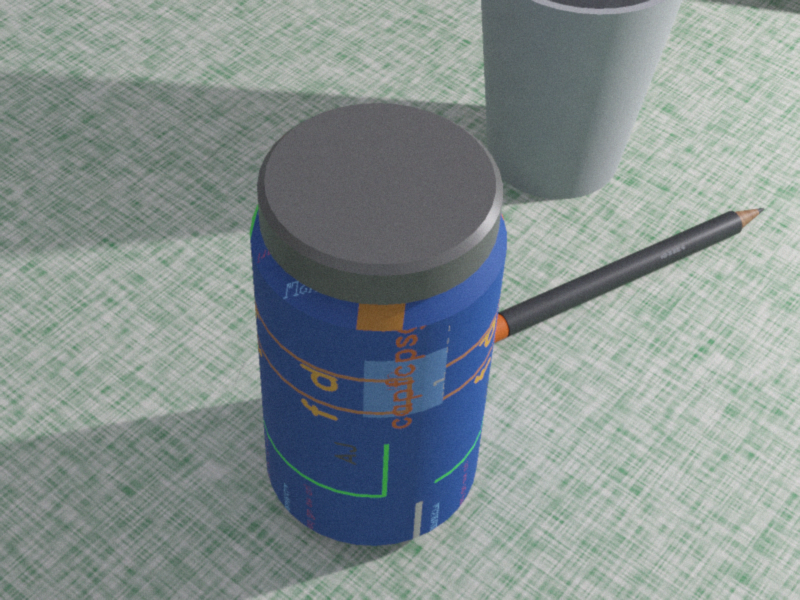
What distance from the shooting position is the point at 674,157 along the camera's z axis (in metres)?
0.551

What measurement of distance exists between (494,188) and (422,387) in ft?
0.189

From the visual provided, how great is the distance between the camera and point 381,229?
33.5 cm

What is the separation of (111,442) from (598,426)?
16.6 centimetres

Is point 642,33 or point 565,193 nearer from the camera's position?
point 642,33

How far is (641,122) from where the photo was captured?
0.565m

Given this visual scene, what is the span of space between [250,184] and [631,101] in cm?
15.3

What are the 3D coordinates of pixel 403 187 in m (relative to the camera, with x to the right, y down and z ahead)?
(0.001, -0.029, 0.345)

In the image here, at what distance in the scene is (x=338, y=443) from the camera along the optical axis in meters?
0.379

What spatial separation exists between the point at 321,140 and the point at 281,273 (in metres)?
0.038

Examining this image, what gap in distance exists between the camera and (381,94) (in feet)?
1.873

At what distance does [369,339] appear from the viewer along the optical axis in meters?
0.342

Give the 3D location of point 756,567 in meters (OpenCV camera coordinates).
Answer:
(0.114, 0.085, 0.425)

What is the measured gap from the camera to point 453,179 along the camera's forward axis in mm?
348

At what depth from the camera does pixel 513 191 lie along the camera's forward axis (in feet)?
1.753

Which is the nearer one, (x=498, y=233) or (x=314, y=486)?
(x=498, y=233)

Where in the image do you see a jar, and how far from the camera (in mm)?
(376,317), 339 mm

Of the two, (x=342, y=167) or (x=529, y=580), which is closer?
(x=342, y=167)
